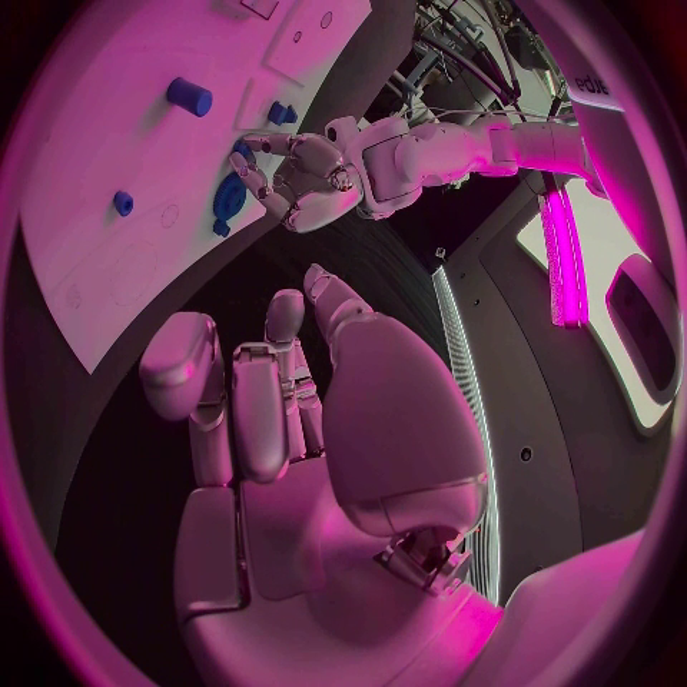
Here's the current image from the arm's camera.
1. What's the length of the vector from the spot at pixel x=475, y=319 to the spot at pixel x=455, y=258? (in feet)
approximately 4.0 feet
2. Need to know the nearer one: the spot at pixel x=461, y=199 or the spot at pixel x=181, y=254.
the spot at pixel x=181, y=254
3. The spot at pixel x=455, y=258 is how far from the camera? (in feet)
approximately 8.9 feet
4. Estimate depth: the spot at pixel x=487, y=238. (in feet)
approximately 7.2 feet
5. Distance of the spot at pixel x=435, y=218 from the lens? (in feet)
approximately 8.5 feet
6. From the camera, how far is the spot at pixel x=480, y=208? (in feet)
approximately 7.9 feet
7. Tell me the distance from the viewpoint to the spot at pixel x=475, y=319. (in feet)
approximately 6.3 feet
